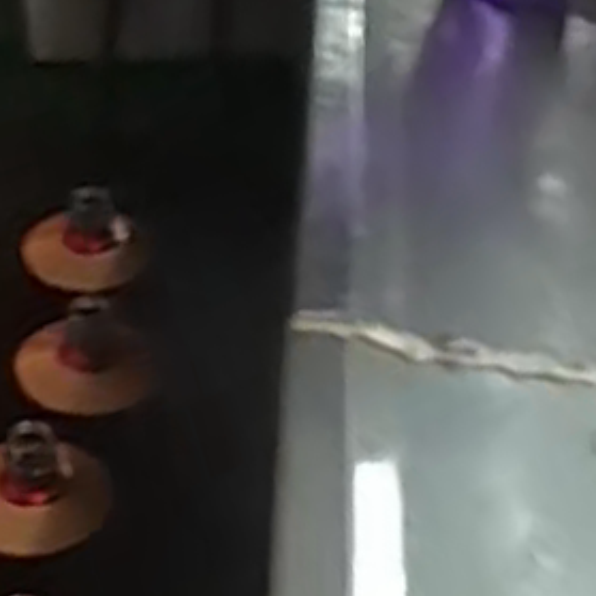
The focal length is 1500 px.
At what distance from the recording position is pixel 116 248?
87.2 centimetres

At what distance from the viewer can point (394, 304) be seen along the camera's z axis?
1.980 ft

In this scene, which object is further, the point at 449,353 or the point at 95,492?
the point at 95,492

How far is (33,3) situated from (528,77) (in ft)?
3.747

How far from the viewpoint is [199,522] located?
707 mm

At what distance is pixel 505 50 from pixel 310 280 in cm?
27.5

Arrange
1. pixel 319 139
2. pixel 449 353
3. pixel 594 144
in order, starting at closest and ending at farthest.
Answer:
pixel 449 353 → pixel 319 139 → pixel 594 144

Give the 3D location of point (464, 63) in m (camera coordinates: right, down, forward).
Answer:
(0.088, -0.125, 0.797)

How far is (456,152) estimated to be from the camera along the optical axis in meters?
0.746

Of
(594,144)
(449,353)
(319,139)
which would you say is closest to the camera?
(449,353)

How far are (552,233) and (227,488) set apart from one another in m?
0.194

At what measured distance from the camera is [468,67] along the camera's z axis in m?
0.796

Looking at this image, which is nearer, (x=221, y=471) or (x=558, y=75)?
(x=221, y=471)

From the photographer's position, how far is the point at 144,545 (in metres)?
0.707

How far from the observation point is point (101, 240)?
868 mm

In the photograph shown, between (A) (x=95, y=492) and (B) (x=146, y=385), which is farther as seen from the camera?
(B) (x=146, y=385)

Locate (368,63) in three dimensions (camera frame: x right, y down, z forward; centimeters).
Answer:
(3.5, -11.8, 75.2)

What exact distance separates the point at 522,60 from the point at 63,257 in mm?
284

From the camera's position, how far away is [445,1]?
83.3cm

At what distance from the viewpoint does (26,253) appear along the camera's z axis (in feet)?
2.855

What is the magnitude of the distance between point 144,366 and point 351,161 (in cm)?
18.3

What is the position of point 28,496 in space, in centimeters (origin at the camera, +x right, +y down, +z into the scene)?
(-12.9, 9.5, 72.0)
